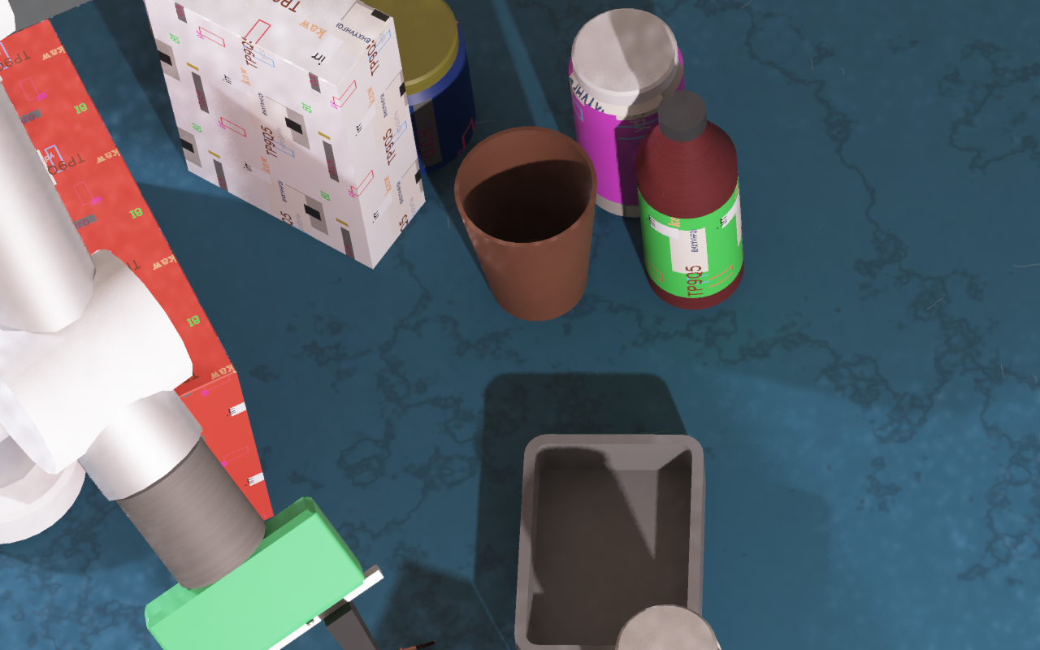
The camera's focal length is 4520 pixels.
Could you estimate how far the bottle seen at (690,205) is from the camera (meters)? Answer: 2.84 metres
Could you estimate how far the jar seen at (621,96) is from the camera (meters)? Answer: 2.86 metres
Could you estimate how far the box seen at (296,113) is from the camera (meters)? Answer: 2.86 metres
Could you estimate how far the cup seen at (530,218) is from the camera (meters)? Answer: 2.96 metres
